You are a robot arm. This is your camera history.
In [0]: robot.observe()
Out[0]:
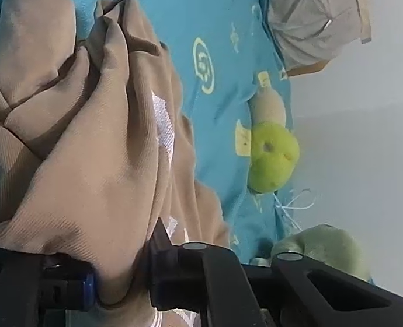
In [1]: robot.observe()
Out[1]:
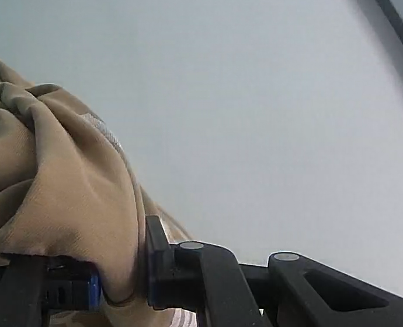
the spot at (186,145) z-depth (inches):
24.4
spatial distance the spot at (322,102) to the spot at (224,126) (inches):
5.7
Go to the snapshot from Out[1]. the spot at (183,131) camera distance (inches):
24.6
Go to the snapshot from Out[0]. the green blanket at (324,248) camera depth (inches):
26.7
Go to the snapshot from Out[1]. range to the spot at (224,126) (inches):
24.2
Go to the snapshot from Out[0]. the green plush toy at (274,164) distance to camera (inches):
29.3
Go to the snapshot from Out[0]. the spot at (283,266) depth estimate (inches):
3.8
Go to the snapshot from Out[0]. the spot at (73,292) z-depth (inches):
3.7
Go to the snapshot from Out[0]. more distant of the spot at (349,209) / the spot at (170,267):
spot at (349,209)
